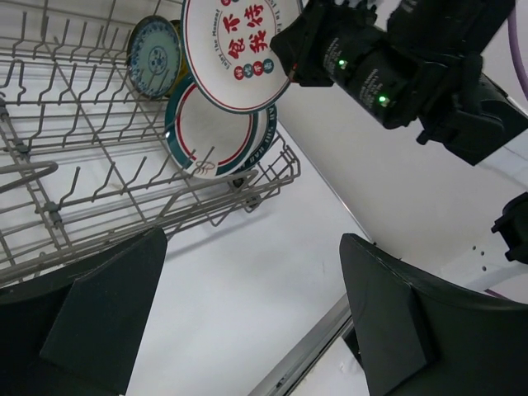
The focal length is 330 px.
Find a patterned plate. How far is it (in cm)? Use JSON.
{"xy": [155, 56], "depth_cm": 62.5}
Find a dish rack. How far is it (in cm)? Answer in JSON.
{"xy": [90, 140], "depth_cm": 53.0}
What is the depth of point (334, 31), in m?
0.305
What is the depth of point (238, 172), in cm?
59.4
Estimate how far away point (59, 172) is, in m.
0.478
